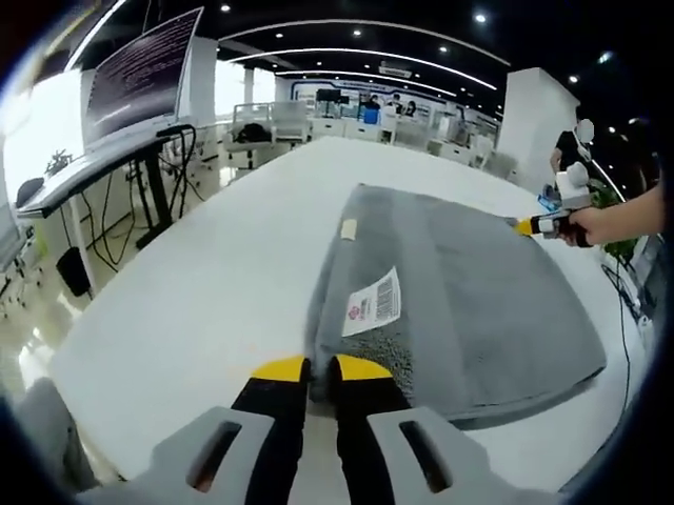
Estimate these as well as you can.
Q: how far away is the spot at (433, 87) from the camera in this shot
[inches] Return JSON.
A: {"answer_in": 176.1}
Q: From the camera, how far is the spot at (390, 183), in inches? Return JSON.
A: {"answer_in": 16.7}
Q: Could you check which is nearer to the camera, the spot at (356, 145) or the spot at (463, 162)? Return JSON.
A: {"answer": "spot at (356, 145)"}
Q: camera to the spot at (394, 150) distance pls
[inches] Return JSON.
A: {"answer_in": 32.2}
